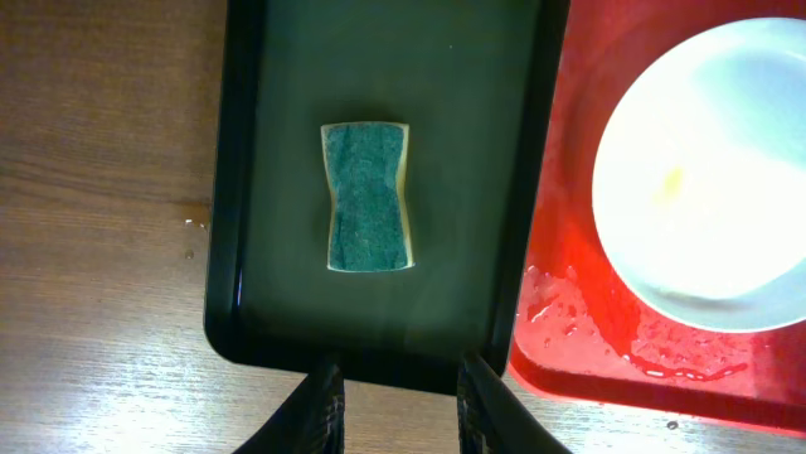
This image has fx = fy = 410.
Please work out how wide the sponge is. approx. 4.5 cm
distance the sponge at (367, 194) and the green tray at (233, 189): approx. 8.7 cm
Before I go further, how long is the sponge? approx. 9.1 cm
